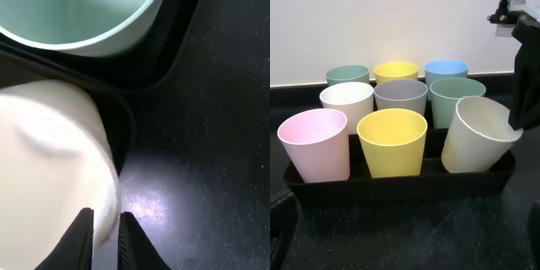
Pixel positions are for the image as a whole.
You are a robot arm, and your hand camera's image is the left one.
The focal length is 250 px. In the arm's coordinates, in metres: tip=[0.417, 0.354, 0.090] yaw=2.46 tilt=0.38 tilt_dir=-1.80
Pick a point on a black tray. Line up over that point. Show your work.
Black tray: at (155, 71)
Spot straight below the gripper: (125, 166)
Error right in the image ≈ 0.017 m
Error up in the image ≈ 0.063 m
Image right, in the arm's axes = (cos(yaw), sin(yaw)) = (cos(2.46), sin(2.46)) = (-0.777, 0.630)
Image up, in the arm's axes = (-sin(yaw), cos(yaw)) = (-0.630, -0.777)
Move = error right × image right + error up × image up = 0.017 × (-0.777, 0.630) + 0.063 × (-0.630, -0.777) = (-0.053, -0.038) m
Goal = tip + move = (0.417, 0.354) + (-0.053, -0.038) = (0.364, 0.316) m
Distance to move = √((-0.053)² + (-0.038)²) = 0.065 m
Lined up to begin with (within 0.02 m)? 0.065 ≥ 0.02, so no
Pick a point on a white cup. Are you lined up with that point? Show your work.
White cup: at (2, 172)
Spot straight below the gripper: (125, 166)
Error right in the image ≈ -0.057 m
Error up in the image ≈ 0.007 m, after correcting for the viewing angle (in raw pixels, the point is below the landing spot)
Image right, in the arm's axes = (cos(yaw), sin(yaw)) = (cos(2.46), sin(2.46)) = (-0.777, 0.630)
Image up, in the arm's axes = (-sin(yaw), cos(yaw)) = (-0.630, -0.777)
Move = error right × image right + error up × image up = -0.057 × (-0.777, 0.630) + 0.007 × (-0.630, -0.777) = (0.040, -0.041) m
Goal = tip + move = (0.417, 0.354) + (0.040, -0.041) = (0.457, 0.313) m
Distance to move = √(0.040² + (-0.041)²) = 0.057 m
Lined up (within 0.02 m)? 0.057 ≥ 0.02, so no
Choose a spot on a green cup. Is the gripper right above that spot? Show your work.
Green cup: at (62, 15)
Spot straight below the gripper: (125, 166)
Error right in the image ≈ -0.043 m
Error up in the image ≈ 0.097 m
Image right, in the arm's axes = (cos(yaw), sin(yaw)) = (cos(2.46), sin(2.46)) = (-0.777, 0.630)
Image up, in the arm's axes = (-sin(yaw), cos(yaw)) = (-0.630, -0.777)
Move = error right × image right + error up × image up = -0.043 × (-0.777, 0.630) + 0.097 × (-0.630, -0.777) = (-0.028, -0.102) m
Goal = tip + move = (0.417, 0.354) + (-0.028, -0.102) = (0.389, 0.252) m
Distance to move = √((-0.028)² + (-0.102)²) = 0.106 m
Lined up (within 0.02 m)? 0.106 ≥ 0.02, so no
